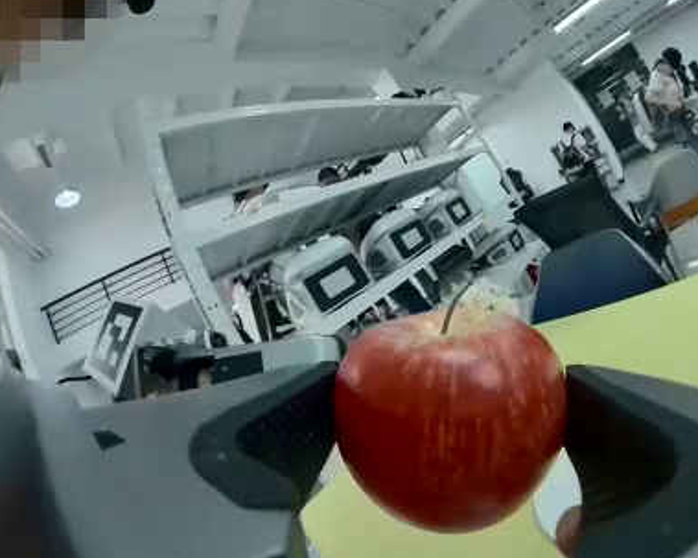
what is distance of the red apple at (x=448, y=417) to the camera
The depth is 6.2 centimeters.
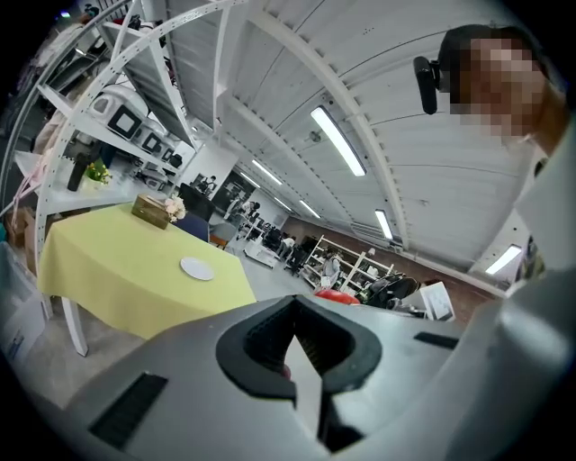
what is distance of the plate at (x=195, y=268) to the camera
The depth is 50.2 centimeters.
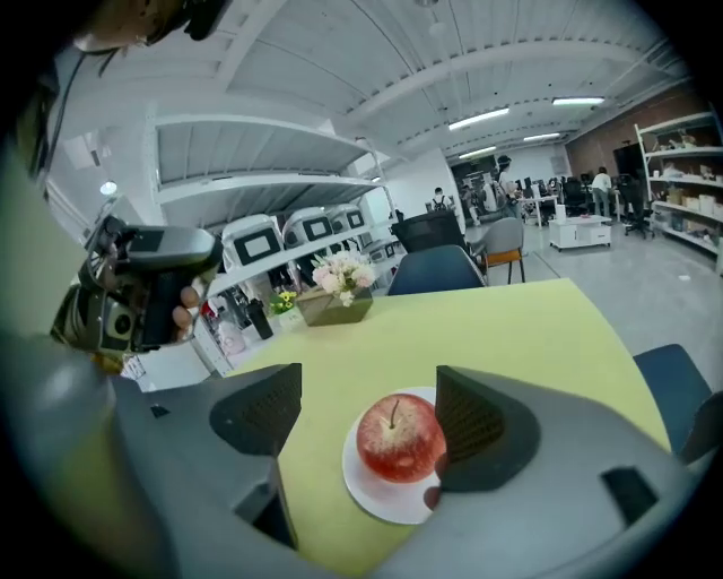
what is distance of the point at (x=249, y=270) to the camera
The depth is 68.7 centimeters.
